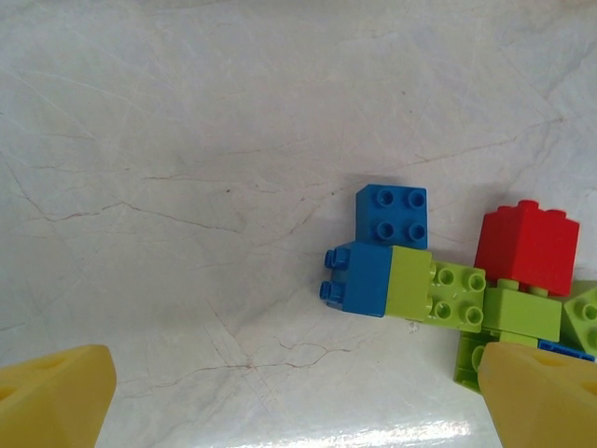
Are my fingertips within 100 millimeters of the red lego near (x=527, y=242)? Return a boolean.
False
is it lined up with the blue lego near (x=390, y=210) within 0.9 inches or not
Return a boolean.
False
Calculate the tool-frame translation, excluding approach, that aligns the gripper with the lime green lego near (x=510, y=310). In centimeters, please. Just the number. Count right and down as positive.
(10.2, 3.9)
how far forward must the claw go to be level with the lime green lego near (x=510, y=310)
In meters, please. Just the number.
0.068
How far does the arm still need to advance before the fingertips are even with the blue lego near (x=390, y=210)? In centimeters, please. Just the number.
9.8
